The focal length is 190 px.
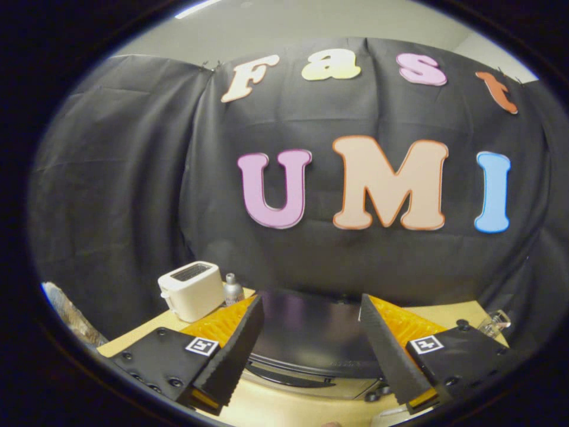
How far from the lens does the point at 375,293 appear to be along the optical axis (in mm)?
549

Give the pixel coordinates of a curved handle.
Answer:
(293, 380)

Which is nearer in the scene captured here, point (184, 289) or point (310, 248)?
point (184, 289)

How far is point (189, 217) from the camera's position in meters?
0.787

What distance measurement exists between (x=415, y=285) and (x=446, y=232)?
0.225 metres

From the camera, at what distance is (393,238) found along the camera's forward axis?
511 mm

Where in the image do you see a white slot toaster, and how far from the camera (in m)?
[191, 290], 0.456 m

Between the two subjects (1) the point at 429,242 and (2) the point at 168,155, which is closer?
(1) the point at 429,242

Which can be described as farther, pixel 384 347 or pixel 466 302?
pixel 466 302

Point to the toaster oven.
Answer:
[312, 338]

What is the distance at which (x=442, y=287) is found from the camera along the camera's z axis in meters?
0.444

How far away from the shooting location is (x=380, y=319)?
0.287 ft

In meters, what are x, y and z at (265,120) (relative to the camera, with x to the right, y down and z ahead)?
(-0.083, -0.386, 0.629)

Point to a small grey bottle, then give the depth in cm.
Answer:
(233, 290), 46.7 cm

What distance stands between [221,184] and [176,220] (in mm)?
292

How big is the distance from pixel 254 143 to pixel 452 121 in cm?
69.1

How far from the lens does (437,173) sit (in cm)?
42.6

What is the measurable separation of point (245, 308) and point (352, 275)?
54.6cm

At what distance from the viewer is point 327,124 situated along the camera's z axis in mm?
542

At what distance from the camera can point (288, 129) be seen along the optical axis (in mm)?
598

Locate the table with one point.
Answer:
(137,335)

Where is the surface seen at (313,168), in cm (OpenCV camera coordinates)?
(8.5, -16.2, 58.2)
